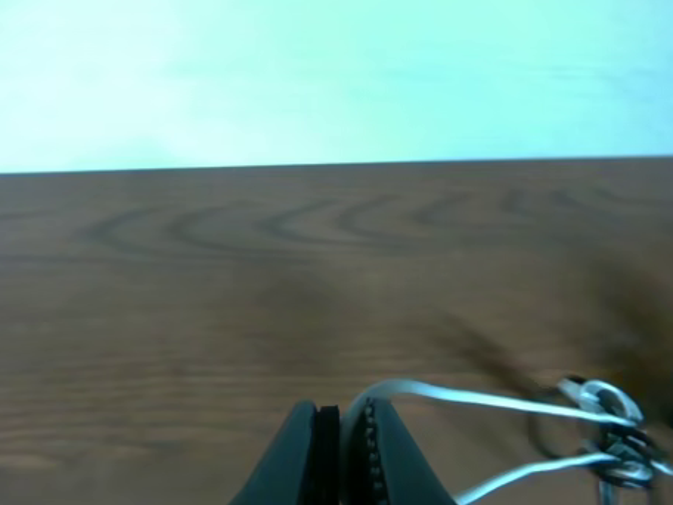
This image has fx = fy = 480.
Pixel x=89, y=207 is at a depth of 0.569 metres.
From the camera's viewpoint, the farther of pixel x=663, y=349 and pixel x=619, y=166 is pixel x=619, y=166.
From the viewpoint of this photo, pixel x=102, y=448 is 0.419 metres away.
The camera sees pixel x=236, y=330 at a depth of 0.503 metres.
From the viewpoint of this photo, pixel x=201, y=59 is 0.513 metres away.
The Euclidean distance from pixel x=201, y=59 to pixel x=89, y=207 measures 0.220 metres.
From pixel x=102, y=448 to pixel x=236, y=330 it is 0.160 metres.
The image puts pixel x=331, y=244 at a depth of 0.587 metres.
